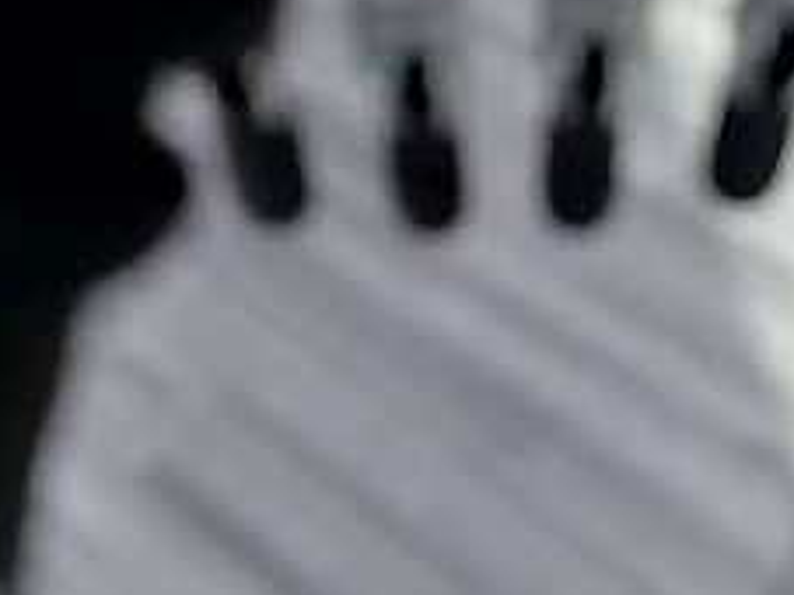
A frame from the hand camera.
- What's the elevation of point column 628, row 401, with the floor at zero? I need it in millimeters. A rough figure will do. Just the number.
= 0
